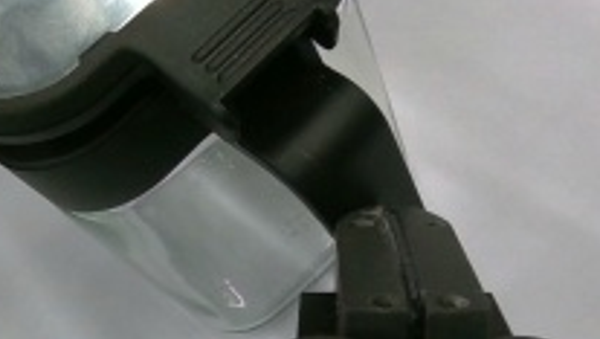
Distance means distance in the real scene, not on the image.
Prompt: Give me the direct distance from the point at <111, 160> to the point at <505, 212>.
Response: Around 99 millimeters

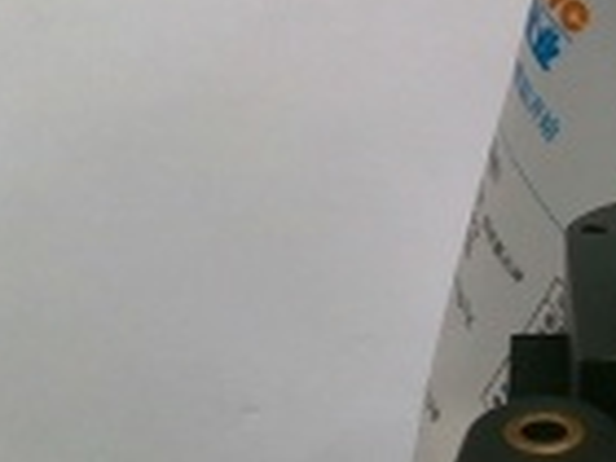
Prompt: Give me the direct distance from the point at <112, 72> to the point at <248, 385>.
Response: Around 110 millimeters

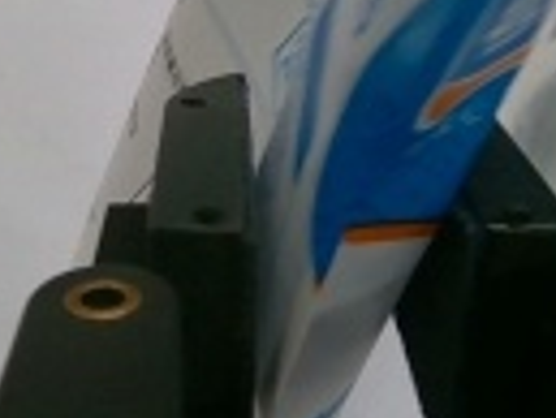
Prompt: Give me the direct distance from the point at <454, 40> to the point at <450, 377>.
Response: Around 30 millimeters

